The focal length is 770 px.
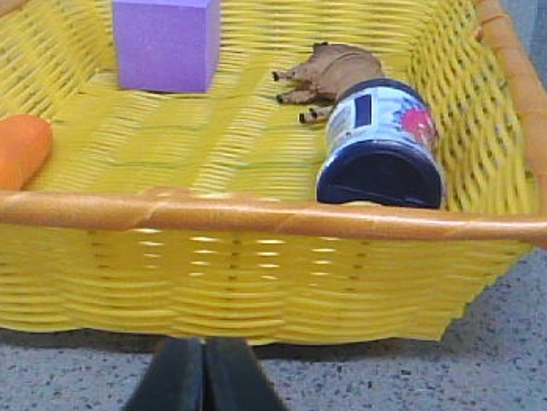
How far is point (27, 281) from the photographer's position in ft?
0.813

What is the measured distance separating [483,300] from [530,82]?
8.6 cm

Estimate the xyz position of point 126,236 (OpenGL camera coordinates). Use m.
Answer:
(-0.043, -0.009, -0.222)

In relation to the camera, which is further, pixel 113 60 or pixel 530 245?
pixel 113 60

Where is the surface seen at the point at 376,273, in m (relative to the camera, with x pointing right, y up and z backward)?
(0.030, -0.020, -0.229)

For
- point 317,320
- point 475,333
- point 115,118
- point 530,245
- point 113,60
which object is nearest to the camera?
point 530,245

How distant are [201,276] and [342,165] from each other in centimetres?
9.4

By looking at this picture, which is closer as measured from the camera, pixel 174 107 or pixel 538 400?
pixel 538 400

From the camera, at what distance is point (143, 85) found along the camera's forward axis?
1.602 ft

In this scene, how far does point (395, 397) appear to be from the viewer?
257mm

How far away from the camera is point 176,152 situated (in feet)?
1.341

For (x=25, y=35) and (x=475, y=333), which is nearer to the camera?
(x=475, y=333)

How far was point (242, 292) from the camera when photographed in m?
0.240

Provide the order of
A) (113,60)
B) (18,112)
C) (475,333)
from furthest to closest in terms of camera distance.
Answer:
(113,60) → (18,112) → (475,333)

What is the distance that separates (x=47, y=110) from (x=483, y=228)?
315 millimetres

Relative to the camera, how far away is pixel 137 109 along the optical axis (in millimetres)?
466

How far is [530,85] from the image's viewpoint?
0.307 m

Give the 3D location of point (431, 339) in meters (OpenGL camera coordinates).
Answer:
(0.052, -0.045, -0.265)

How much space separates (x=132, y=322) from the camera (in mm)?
258

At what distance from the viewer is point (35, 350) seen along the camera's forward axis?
0.908 feet

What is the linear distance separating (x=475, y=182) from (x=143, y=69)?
0.835ft

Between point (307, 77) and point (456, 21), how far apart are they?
92 millimetres

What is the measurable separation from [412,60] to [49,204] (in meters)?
0.348
